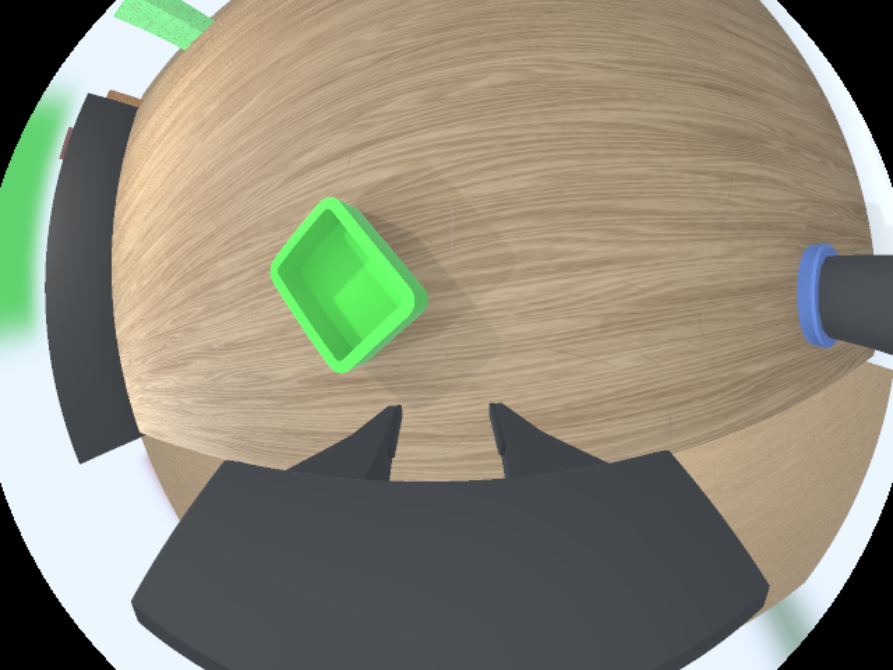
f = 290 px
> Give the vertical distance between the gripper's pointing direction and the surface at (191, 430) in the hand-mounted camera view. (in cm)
down 12.9 centimetres
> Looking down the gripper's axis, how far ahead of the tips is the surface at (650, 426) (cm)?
1.0 centimetres
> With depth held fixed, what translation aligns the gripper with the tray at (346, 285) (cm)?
left 6.4 centimetres / up 4.8 centimetres
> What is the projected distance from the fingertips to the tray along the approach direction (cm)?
6.9 centimetres
